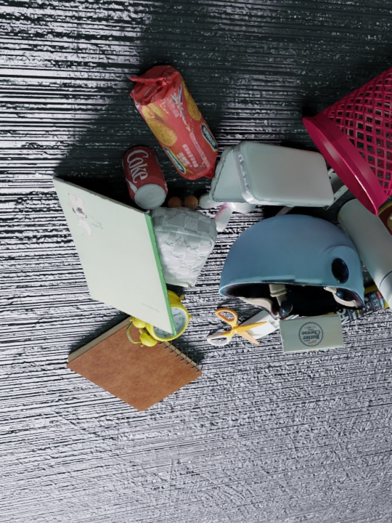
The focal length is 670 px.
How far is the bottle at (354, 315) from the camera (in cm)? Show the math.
Edge pixels: (341, 323), (381, 294)
Real span across the view: about 9.9 cm
Apparent span = sqrt((381 - 341)^2 + (323 - 294)^2) = 49 px
Distance = focal length * real span / apparent span = 670 * 9.9 / 49 = 135.4 cm
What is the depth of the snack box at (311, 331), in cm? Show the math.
Edge pixels: (281, 337), (342, 329)
Real span across the view: about 11.2 cm
Apparent span = sqrt((342 - 281)^2 + (337 - 329)^2) = 62 px
Distance = focal length * real span / apparent span = 670 * 11.2 / 62 = 121.0 cm
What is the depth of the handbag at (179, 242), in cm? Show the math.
Edge pixels: (184, 206), (184, 287)
Real span across the view: about 12.5 cm
Apparent span = 287 - 206 = 81 px
Distance = focal length * real span / apparent span = 670 * 12.5 / 81 = 103.4 cm
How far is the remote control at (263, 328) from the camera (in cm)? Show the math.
Edge pixels: (240, 325), (279, 325)
Real span across the view: about 7.7 cm
Apparent span = 279 - 240 = 39 px
Distance = focal length * real span / apparent span = 670 * 7.7 / 39 = 132.3 cm
